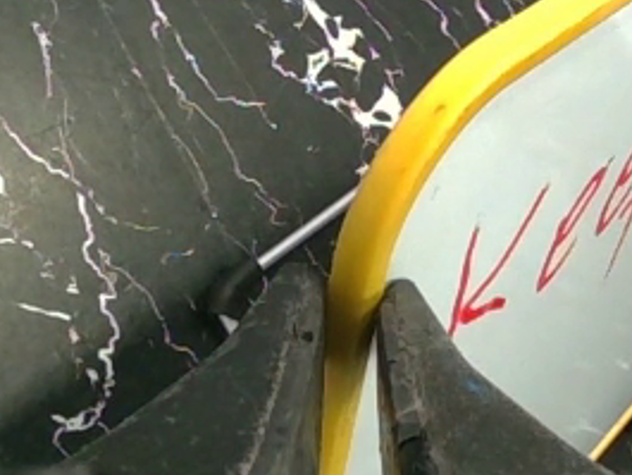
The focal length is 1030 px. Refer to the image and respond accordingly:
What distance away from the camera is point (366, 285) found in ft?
0.441

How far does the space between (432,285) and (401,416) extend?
6.4 cm

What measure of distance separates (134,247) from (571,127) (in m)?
0.219

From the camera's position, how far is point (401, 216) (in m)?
0.132

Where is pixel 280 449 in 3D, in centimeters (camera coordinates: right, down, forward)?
(-0.3, 1.8, 8.9)

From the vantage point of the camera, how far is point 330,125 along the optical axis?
421mm

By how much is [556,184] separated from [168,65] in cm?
23.1

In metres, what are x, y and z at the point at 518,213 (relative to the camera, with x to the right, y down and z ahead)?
(0.034, -0.004, 0.171)

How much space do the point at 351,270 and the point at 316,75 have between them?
0.298m

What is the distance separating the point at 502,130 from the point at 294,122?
269mm

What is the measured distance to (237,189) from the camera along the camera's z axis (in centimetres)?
38.9

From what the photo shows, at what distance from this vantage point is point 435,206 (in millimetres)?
141

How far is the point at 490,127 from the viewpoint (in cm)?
14.2

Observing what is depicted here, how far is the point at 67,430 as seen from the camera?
33.2 cm

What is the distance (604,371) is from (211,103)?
175 millimetres

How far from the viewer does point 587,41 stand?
0.151 m

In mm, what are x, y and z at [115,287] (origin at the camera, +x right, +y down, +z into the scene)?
(-67, 16, 352)

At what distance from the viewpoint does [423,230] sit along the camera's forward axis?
0.468 feet
